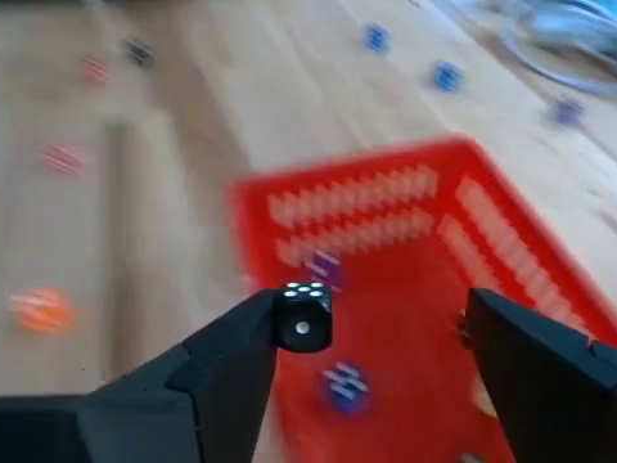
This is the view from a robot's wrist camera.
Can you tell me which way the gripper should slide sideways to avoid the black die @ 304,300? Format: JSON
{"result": "right"}
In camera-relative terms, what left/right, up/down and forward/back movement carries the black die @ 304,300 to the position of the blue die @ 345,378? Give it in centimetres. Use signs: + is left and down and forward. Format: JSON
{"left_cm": -1.0, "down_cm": 4.4, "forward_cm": 7.3}
